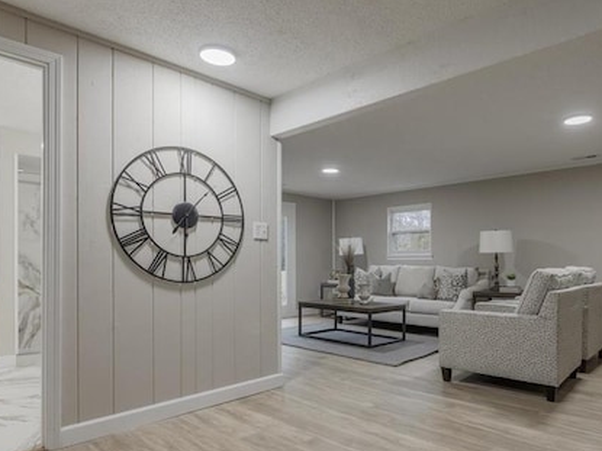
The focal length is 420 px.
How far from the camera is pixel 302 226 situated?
7.47 metres

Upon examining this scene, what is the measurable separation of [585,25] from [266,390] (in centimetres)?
286

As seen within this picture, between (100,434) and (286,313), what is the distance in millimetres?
5022

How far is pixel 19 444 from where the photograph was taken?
235 cm

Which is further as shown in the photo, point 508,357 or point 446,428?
point 508,357

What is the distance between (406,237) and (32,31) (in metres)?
5.56

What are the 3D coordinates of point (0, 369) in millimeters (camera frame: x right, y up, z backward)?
(-2620, -1289, -3995)

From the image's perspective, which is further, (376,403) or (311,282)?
(311,282)

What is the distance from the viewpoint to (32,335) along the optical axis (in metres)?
4.22

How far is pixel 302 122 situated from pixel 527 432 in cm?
241

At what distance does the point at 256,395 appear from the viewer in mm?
2974

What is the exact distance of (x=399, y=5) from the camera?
6.75ft

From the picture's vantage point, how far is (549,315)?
2.63 metres

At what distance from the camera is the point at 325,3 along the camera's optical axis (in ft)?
6.83

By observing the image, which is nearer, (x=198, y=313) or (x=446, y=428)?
(x=446, y=428)

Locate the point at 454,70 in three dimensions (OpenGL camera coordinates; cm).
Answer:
(81, 80, -218)

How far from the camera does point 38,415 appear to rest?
282 centimetres

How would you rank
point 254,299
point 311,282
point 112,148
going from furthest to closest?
point 311,282
point 254,299
point 112,148

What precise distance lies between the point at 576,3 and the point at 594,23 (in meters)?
0.13

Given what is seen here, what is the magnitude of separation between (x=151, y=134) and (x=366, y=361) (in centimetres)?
263

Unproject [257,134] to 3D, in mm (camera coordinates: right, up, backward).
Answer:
(-296, 655, -3199)

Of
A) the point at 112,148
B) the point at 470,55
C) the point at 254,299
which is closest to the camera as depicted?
the point at 470,55

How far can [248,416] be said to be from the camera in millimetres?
2556
